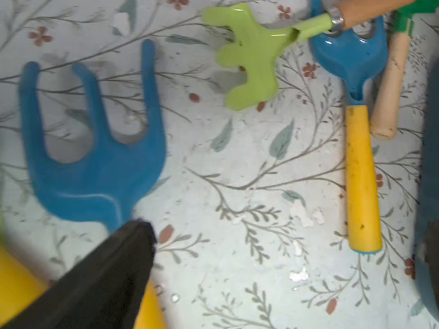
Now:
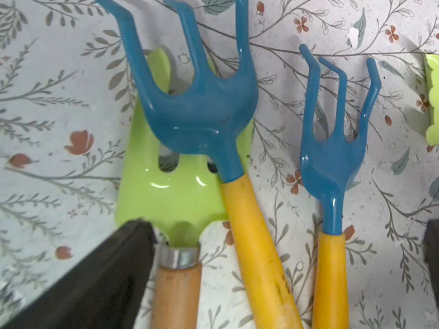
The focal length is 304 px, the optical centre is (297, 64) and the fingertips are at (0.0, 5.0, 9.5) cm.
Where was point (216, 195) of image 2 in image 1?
out of view
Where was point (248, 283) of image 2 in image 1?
out of view
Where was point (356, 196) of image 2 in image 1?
[167, 193]
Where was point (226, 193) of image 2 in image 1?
out of view
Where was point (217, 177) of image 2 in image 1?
out of view
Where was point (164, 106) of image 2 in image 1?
out of view
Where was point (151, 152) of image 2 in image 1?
out of view
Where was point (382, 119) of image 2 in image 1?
[185, 100]
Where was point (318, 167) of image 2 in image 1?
[67, 192]
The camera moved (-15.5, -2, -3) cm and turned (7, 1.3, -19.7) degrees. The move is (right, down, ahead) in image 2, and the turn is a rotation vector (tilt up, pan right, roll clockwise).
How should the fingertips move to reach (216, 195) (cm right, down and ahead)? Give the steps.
Same point in image 1: out of view, so can't triangulate
Depth ≈ 17.1 cm
Right of the camera ≈ -4.5 cm
Down from the camera ≈ 6.9 cm
From the fingertips = (right, down, depth) - fingertips = (-4.5, 6.9, 17.1) - (0.0, 5.0, 9.5) = (-4.5, 1.9, 7.6) cm
If I closed now, would that point be between the fingertips? no
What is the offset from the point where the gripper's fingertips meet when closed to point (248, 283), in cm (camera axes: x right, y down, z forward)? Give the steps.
Same point in image 1: out of view, so can't triangulate
Depth ≈ 16.1 cm
Right of the camera ≈ -2.6 cm
Down from the camera ≈ 10.9 cm
From the fingertips = (right, down, depth) - fingertips = (-2.6, 10.9, 16.1) - (0.0, 5.0, 9.5) = (-2.6, 5.9, 6.6) cm
If I closed now, would that point be between the fingertips? no
